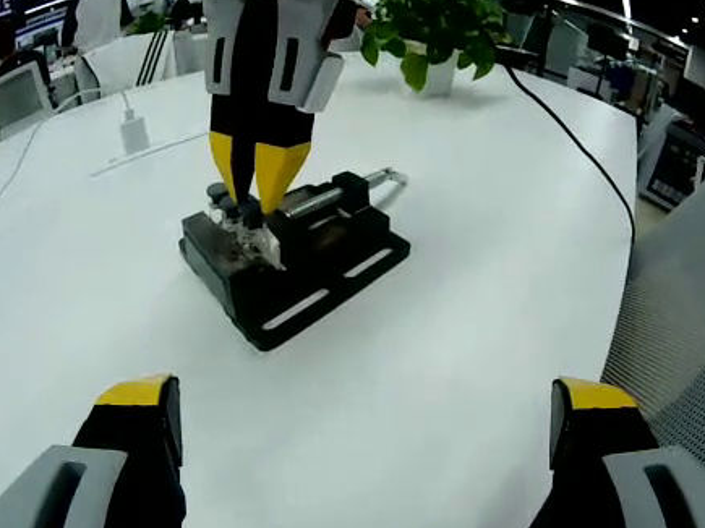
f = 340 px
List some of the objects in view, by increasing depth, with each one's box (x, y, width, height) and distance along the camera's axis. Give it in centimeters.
white power adapter: [120, 94, 31, 61]; 40.7 cm
black computer monitor: [587, 24, 42, 36]; 326.2 cm

